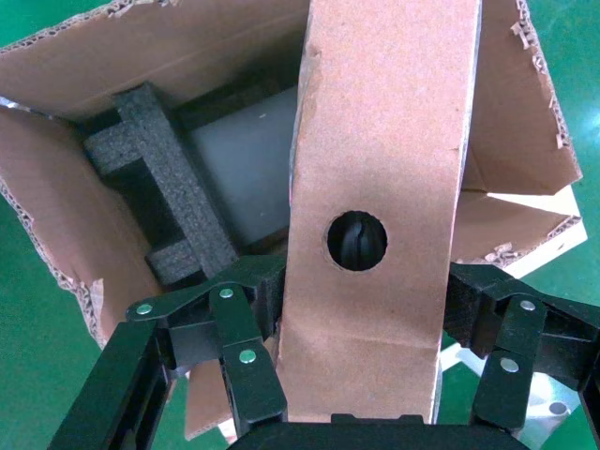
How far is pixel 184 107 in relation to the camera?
509 mm

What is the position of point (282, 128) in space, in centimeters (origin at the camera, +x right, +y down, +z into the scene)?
(-2.0, -12.1, 52.1)

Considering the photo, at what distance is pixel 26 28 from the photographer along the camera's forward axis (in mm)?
487

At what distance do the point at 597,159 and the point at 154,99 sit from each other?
1.962ft

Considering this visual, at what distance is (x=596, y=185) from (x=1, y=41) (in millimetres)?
791

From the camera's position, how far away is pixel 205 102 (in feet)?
1.697

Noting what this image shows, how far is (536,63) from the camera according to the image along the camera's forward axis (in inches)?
12.50

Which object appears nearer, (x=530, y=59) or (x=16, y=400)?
(x=530, y=59)

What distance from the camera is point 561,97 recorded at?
0.542m

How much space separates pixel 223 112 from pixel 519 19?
346mm

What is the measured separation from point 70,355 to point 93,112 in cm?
32.7

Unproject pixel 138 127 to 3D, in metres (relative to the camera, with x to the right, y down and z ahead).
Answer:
(-0.162, -0.099, 0.427)

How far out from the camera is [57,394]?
0.566 metres

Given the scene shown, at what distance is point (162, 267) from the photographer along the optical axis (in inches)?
17.70

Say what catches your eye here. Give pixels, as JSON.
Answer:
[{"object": "box", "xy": [372, 187]}]

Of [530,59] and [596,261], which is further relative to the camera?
[596,261]

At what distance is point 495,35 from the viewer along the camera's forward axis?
340mm
